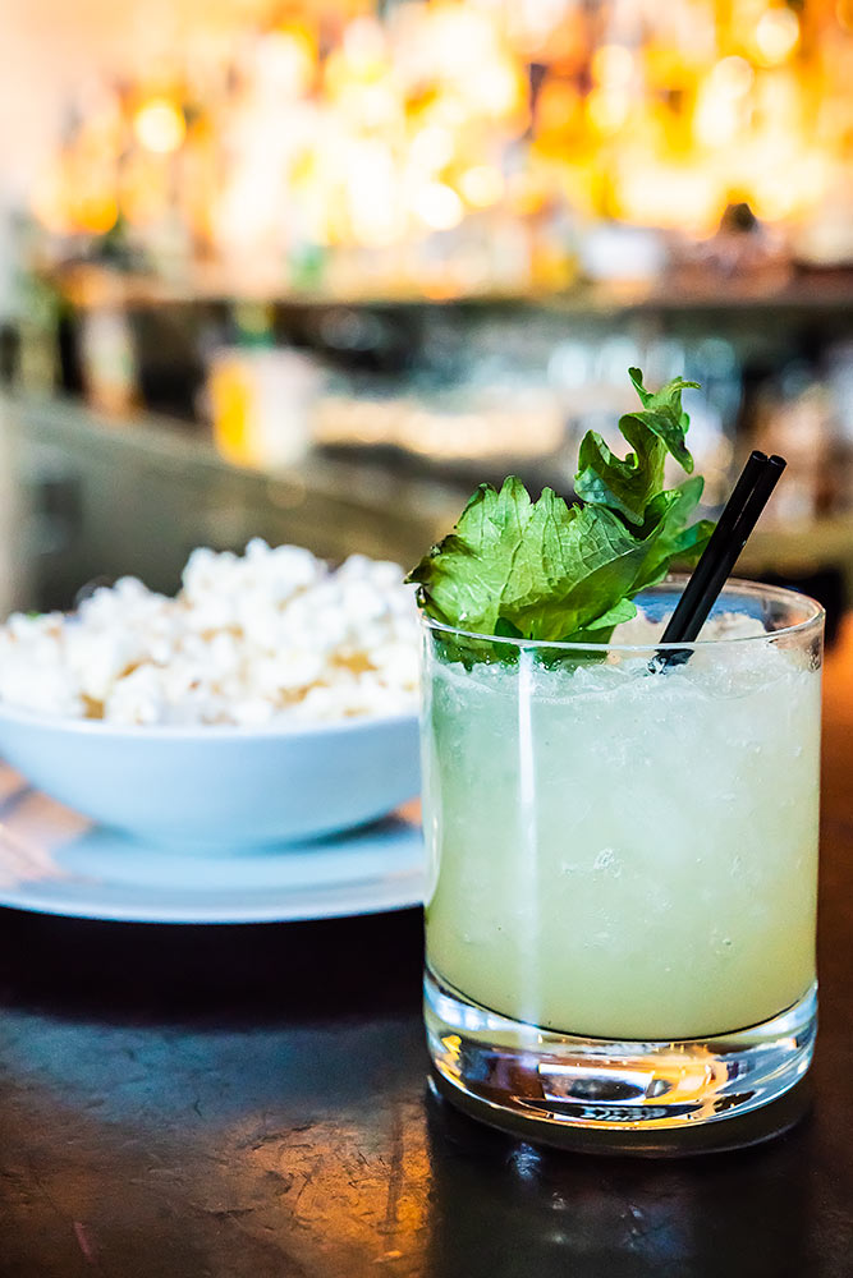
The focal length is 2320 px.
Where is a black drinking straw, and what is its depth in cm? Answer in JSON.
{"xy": [721, 554], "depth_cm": 46.4}
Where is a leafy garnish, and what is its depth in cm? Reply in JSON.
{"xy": [572, 542], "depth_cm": 46.3}
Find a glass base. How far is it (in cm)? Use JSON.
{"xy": [620, 1080], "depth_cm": 46.7}
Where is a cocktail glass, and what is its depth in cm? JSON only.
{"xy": [626, 874], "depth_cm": 46.7}
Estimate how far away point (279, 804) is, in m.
0.597
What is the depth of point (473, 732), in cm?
47.9
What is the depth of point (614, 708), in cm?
46.0
